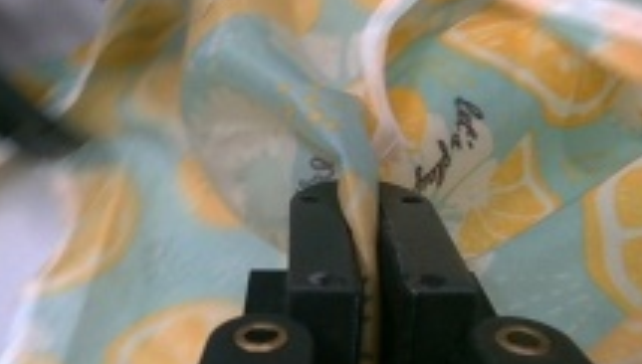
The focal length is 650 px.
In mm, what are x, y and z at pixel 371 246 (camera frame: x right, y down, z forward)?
(7, 9, 90)

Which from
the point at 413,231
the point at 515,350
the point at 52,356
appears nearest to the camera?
the point at 515,350

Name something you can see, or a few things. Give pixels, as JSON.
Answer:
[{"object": "cloth", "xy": [556, 52]}]

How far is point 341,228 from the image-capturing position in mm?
89

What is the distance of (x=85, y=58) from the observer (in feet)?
0.799

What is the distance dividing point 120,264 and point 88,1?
128 millimetres

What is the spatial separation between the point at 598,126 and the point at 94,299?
0.488 ft

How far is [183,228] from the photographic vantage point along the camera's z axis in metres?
0.199

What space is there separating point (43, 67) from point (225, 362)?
214 millimetres

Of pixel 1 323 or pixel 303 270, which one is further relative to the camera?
pixel 1 323

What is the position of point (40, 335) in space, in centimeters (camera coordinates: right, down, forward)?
(-7.9, 4.3, 17.9)

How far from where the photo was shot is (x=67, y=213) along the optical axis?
20.4 cm

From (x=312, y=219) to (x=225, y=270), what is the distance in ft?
0.341

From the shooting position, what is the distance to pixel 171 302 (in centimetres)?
18.5

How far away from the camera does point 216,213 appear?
0.201 meters

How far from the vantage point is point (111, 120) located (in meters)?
0.220

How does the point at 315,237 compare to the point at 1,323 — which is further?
the point at 1,323

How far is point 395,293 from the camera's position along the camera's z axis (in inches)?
3.10
